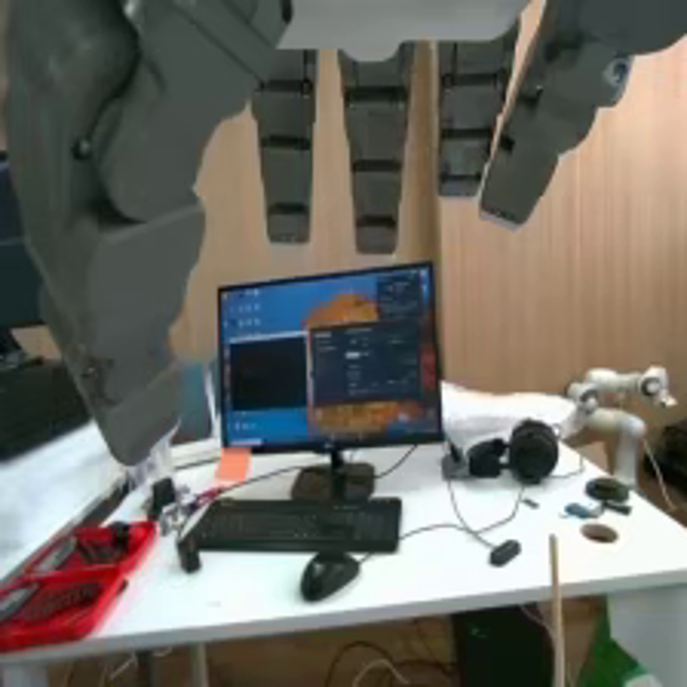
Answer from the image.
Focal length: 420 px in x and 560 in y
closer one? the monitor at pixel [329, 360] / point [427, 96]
The monitor at pixel [329, 360].
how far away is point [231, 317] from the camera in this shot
Around 1.06 metres.
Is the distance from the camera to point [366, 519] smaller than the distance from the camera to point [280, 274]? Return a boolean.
True
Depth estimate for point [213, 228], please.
Around 2.61 metres.
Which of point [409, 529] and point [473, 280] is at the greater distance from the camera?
Point [473, 280].
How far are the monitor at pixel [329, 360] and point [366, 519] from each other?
Around 0.30 metres.
